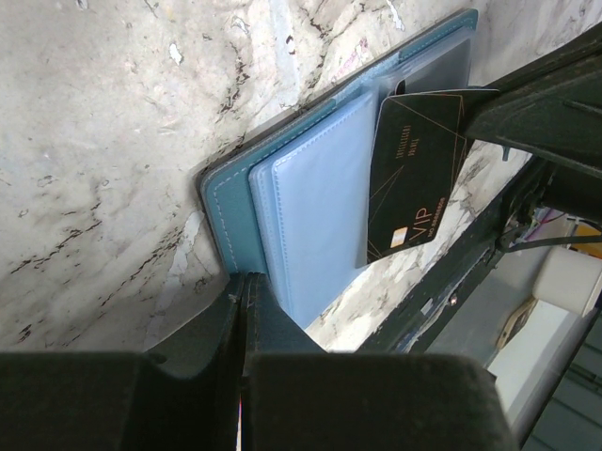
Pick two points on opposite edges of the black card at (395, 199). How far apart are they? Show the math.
Actual size ≈ 8.4 cm
Endpoints: (369, 261), (442, 91)
Apparent size = sqrt((442 - 369)^2 + (261 - 91)^2) = 185 px
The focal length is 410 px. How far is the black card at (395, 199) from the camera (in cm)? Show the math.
Depth = focal length * actual size / apparent size = 410 * 8.4 / 185 = 18.6 cm
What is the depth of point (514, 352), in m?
2.337
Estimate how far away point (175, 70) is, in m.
0.102
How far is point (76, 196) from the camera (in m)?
0.098
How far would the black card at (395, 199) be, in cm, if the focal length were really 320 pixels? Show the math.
Depth = focal length * actual size / apparent size = 320 * 8.4 / 185 = 14.5 cm
